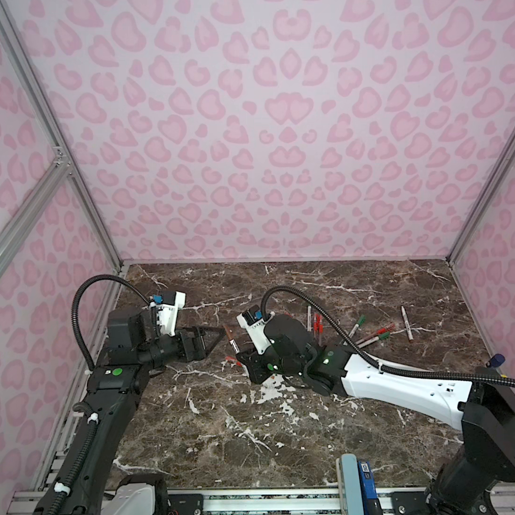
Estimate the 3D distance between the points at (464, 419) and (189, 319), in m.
0.809
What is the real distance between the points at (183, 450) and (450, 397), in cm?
62.4
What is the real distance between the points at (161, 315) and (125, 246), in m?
0.622
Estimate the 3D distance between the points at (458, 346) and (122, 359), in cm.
89.8
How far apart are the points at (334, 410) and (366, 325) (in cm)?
28.7
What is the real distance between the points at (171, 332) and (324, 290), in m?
0.601
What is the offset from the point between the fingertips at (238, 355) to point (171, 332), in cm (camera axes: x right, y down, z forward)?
-12.3, -6.5, -10.9
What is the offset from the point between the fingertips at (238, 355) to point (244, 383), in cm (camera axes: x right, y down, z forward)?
0.3, 10.3, 14.7
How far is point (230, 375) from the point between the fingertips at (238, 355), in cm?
18.5
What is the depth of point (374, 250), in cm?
124.6
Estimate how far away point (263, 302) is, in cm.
64.3
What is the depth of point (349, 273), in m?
1.199
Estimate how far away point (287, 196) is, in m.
1.081
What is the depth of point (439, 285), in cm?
115.9
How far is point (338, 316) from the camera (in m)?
1.081
